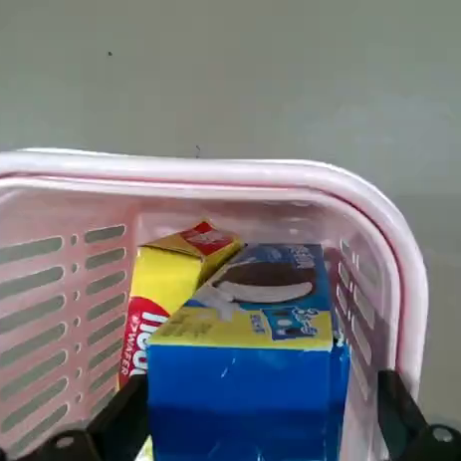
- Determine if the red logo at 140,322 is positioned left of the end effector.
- yes
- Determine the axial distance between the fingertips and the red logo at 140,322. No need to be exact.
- 5 centimeters
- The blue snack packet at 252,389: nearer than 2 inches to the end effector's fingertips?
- yes
